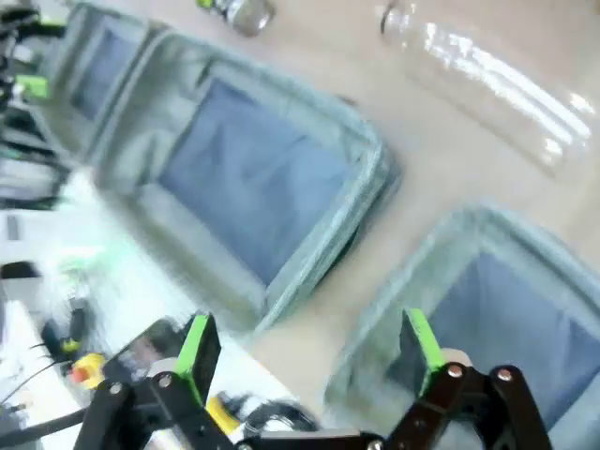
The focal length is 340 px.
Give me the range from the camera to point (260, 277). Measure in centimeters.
37.0 centimeters
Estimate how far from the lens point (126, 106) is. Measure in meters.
0.344 meters
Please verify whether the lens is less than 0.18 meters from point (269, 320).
nope
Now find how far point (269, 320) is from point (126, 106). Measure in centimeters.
29.2 centimeters
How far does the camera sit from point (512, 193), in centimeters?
27.8 centimeters
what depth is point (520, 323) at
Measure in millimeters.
264 millimeters
